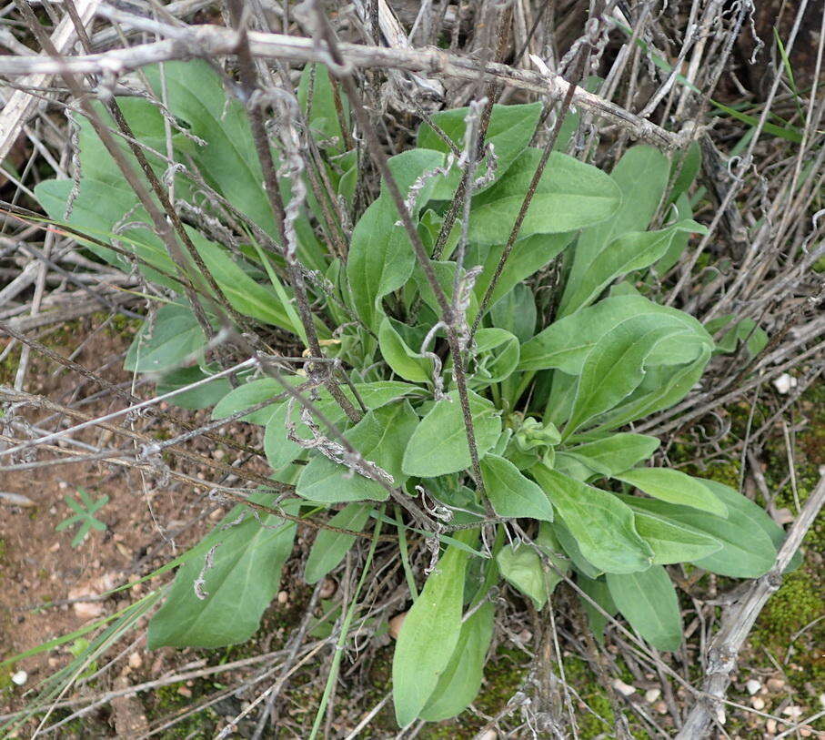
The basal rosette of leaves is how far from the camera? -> Close to 43.5 cm.
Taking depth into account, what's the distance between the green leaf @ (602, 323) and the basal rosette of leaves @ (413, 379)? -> Around 7.8 cm.
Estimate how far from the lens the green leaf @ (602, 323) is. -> Roughly 44.9 cm.
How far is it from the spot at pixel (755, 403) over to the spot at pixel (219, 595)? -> Estimated: 24.2 cm.
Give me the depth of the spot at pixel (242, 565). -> About 46.0 cm from the camera.
